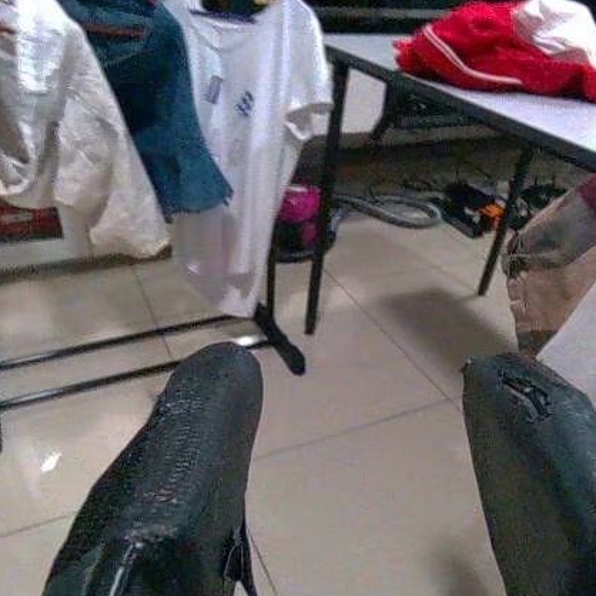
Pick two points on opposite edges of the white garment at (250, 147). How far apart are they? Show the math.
True size ≈ 52.4 cm
Edge pixels: (246, 23), (257, 299)
Apparent size = √((257 − 246)² + (299 − 23)²) = 276 px
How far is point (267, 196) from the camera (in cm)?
109.7
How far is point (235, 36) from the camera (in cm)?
98.0
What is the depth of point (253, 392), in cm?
9.2
